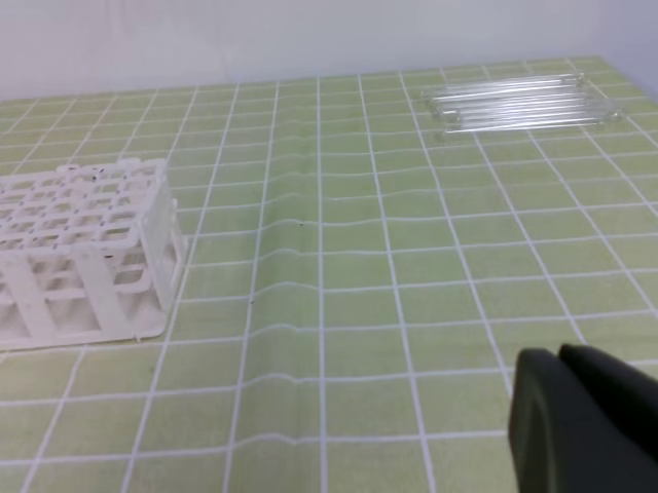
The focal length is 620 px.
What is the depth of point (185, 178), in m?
0.544
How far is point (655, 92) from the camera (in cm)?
75.0
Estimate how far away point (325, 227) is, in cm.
45.9
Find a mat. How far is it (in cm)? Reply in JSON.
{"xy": [514, 103], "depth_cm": 62.9}
